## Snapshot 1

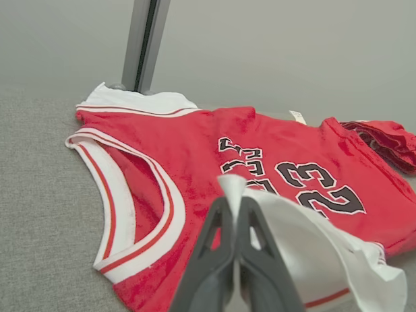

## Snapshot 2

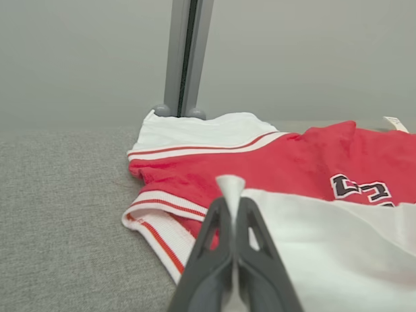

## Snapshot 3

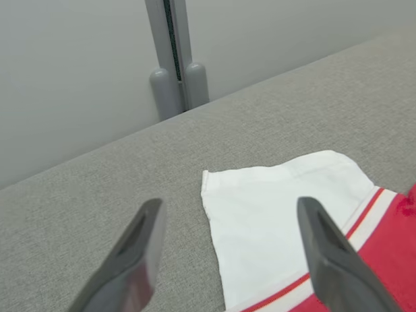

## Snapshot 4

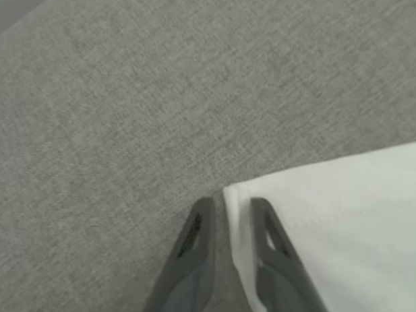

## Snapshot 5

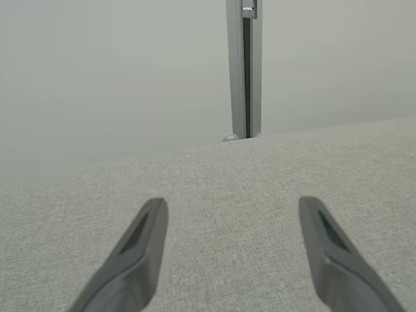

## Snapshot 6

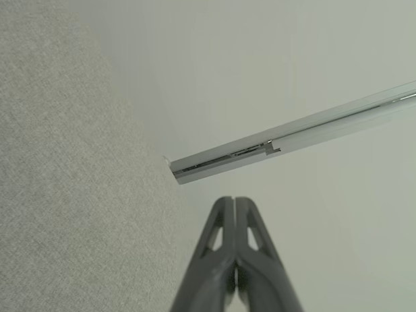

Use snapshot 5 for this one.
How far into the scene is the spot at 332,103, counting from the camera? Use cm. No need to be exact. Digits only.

70

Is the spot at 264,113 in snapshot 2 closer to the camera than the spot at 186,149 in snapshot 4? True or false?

False.

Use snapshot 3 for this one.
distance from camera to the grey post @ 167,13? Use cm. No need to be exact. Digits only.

57

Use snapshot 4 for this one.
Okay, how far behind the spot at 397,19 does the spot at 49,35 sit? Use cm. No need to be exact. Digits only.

2

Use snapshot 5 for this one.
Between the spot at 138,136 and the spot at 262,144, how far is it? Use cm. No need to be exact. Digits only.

38

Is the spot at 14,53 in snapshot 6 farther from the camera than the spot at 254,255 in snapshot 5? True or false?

True.

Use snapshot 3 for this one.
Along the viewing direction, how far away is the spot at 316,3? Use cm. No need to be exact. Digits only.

65

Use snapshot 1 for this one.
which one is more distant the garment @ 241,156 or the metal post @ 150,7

metal post

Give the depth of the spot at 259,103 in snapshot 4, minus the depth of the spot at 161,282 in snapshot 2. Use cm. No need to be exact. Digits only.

-6

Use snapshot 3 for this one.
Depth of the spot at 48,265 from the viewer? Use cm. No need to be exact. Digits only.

25

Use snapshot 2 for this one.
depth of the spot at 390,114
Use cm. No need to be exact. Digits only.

81

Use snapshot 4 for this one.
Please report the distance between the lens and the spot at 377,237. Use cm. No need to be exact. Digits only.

9

